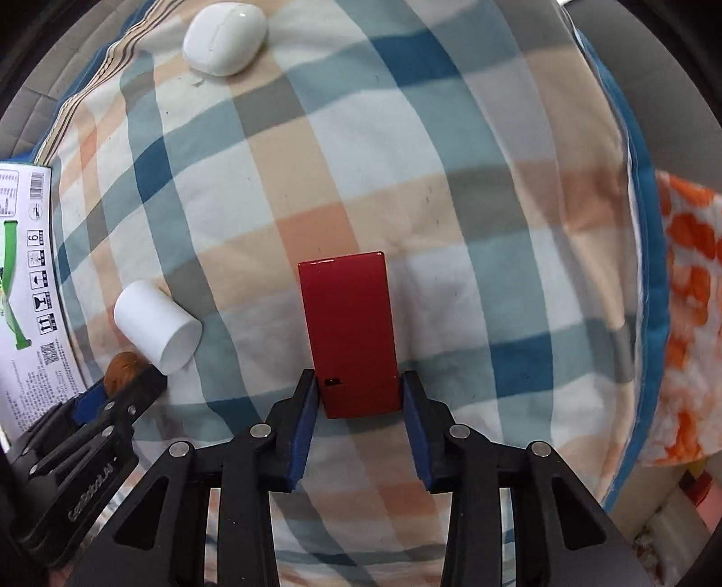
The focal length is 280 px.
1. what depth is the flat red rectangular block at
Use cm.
9.8 cm
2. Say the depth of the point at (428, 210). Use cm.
9.9 cm
